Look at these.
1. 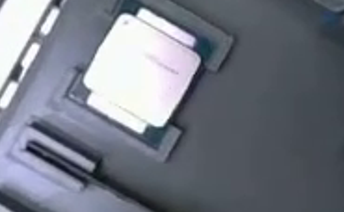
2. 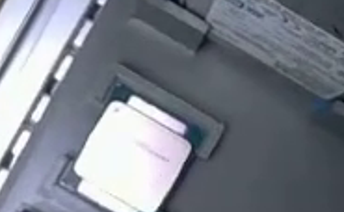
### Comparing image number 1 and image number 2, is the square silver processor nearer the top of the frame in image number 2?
No

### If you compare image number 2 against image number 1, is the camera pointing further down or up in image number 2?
Up

